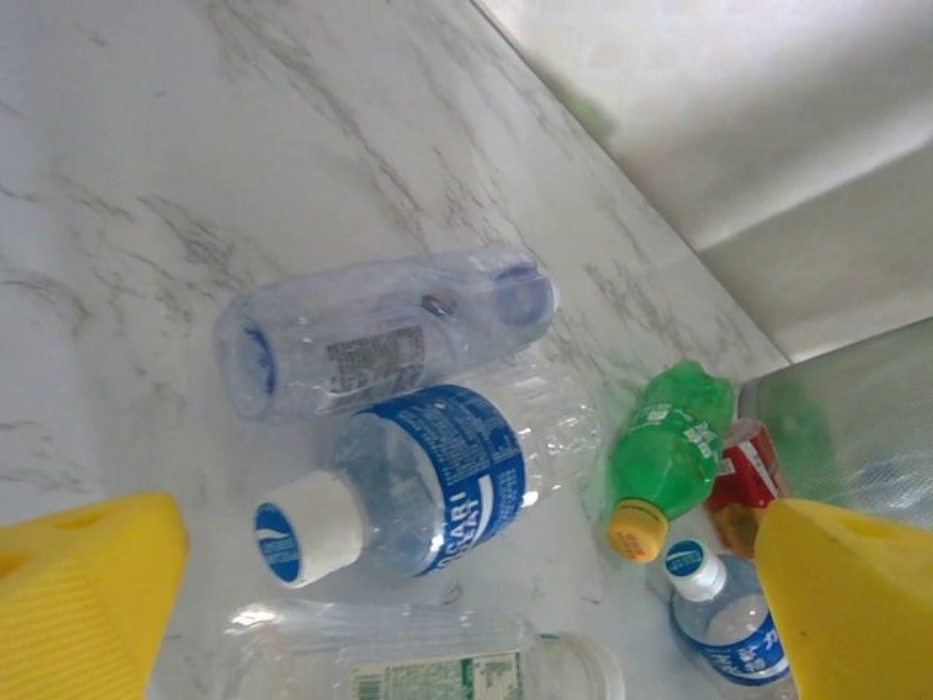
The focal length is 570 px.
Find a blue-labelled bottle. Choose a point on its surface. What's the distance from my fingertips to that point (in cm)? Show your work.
Where the fingertips would meet: pixel (470, 525), depth ≈ 9.5 cm
Blue-labelled bottle: pixel (439, 465), depth ≈ 18.5 cm
Ahead = object depth − fingertip depth = 18.5 − 9.5 = 9.0 cm
Right of the fingertips ≈ -0.9 cm
Down from the fingertips ≈ 0.9 cm
Total distance = √(ahead² + right² + down²) = √(9.0² + (-0.9)² + 0.9²) = 9.1 cm
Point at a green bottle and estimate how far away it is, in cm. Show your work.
Position in the image: (665, 460)
Opposite edges: (621, 439), (712, 485)
Size in pixels = √((712 − 621)² + (485 − 439)²) = 102 px
Real size ≈ 5.9 cm
Distance from the camera = focal length × real size ÷ size in pixels = 570 × 5.9 ÷ 102 = 33.0 cm
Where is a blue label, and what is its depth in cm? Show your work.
Position in the image: (468, 441)
Opposite edges: (430, 388), (481, 541)
Size in pixels = √((481 − 430)² + (541 − 388)²) = 161 px
Real size ≈ 5.8 cm
Distance from the camera = focal length × real size ÷ size in pixels = 570 × 5.8 ÷ 161 = 20.5 cm
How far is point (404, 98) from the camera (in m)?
0.345
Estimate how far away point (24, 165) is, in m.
0.184
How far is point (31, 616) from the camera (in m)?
0.064
